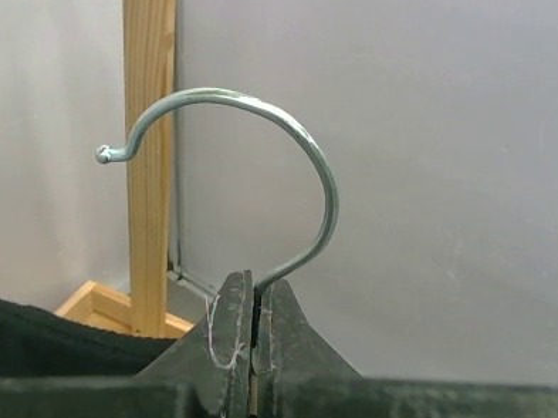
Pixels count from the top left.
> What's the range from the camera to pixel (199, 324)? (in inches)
4.1in or so.
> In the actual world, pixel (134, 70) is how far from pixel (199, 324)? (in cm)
Looks like 46.0cm.
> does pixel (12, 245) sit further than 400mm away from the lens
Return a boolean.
true
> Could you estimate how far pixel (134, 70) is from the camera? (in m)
That's 0.522m.
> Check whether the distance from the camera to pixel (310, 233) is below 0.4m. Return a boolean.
false
